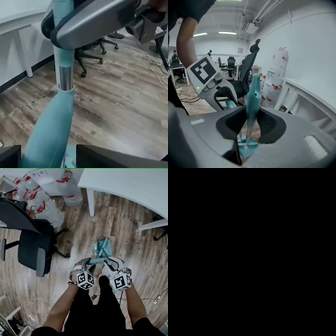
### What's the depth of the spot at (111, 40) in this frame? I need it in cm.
Approx. 236.1cm.

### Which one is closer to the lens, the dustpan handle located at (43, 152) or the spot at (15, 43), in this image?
The dustpan handle located at (43, 152).

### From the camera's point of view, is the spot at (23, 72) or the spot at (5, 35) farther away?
The spot at (23, 72).

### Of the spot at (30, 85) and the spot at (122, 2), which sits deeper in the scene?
The spot at (30, 85).

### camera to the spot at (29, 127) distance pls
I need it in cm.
Approx. 75.4cm.

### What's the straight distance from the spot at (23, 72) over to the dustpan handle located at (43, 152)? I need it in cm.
Approx. 130.8cm.

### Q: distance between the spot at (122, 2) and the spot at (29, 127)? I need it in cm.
Approx. 89.8cm.

